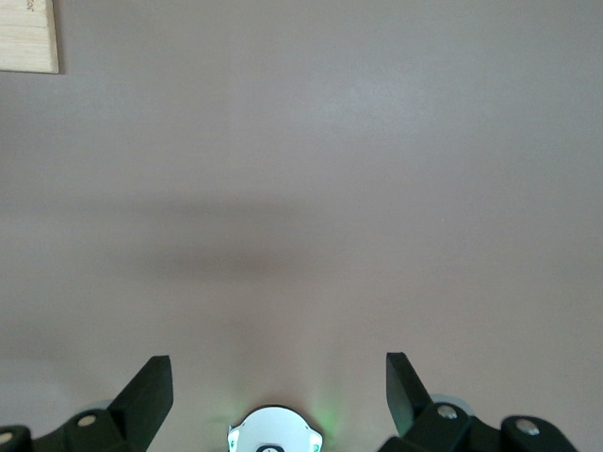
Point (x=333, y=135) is 0.0 centimeters above the table.
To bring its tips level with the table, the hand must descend 47.4 centimeters.
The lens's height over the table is 62.0 centimeters.
